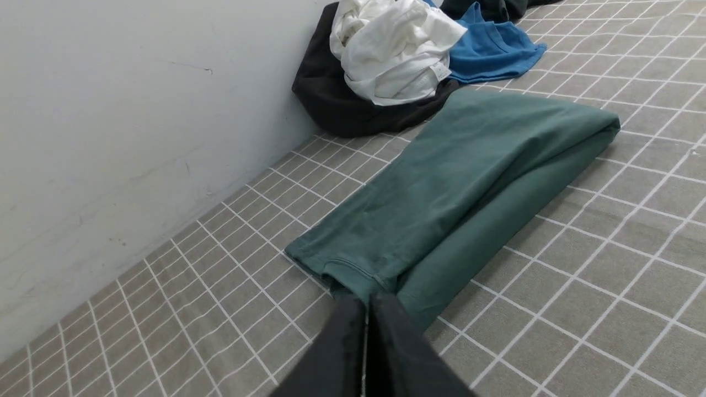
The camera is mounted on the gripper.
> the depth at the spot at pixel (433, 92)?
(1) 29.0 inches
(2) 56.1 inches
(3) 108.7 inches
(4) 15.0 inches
1
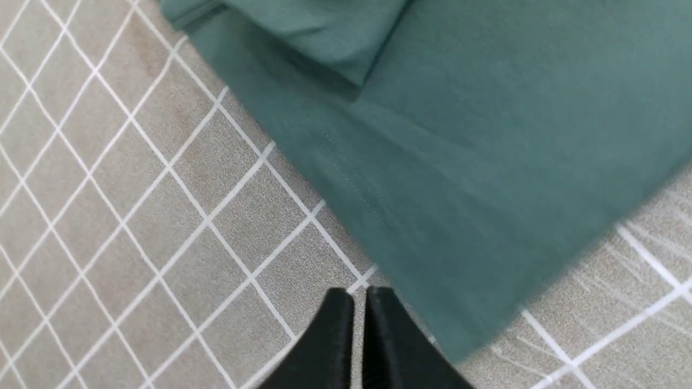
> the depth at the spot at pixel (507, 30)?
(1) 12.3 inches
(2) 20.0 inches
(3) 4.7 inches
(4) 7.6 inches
4
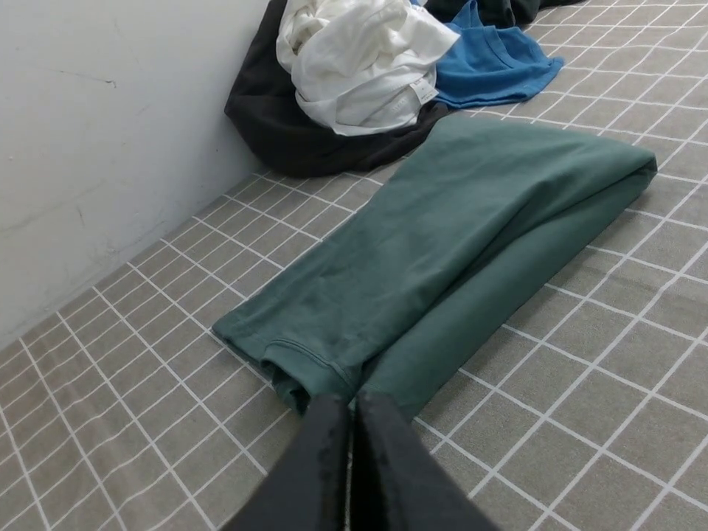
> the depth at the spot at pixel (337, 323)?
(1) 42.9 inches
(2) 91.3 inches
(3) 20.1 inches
3
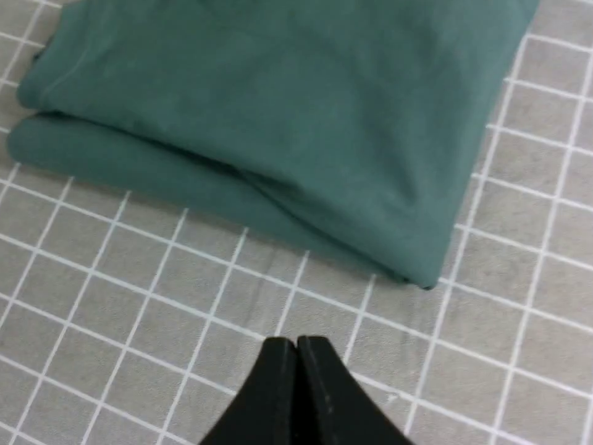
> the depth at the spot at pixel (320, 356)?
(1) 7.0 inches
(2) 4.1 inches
2
